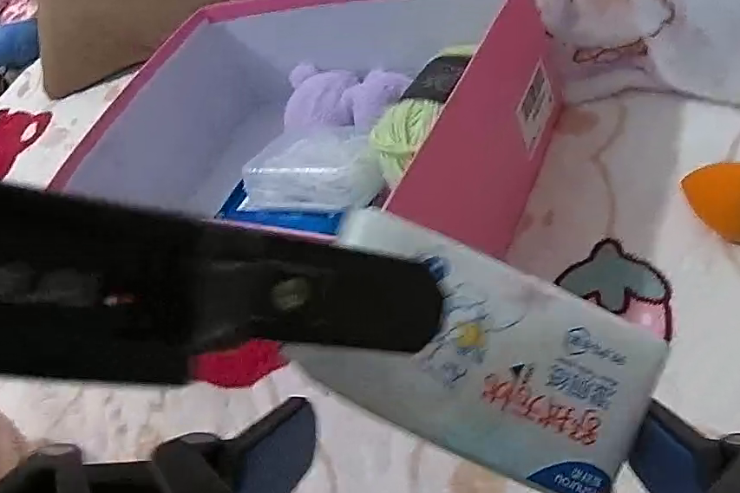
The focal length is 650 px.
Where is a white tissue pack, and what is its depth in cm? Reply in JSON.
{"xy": [531, 383], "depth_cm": 11.7}
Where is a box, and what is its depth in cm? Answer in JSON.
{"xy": [208, 98], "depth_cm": 47.2}
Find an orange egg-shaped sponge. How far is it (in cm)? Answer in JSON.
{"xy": [733, 199], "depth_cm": 29.6}
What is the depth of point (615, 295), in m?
0.318
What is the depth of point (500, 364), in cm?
11.8
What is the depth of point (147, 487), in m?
0.079
